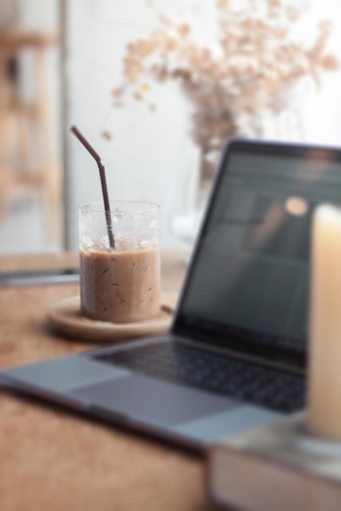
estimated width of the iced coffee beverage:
3.1 inches
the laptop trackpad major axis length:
5.4 inches
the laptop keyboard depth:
41.2 inches
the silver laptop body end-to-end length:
12.3 inches
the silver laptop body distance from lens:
45.5 inches
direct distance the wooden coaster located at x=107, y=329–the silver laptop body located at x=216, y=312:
4.4 inches
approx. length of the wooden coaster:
4.7 inches
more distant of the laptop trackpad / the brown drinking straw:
the brown drinking straw
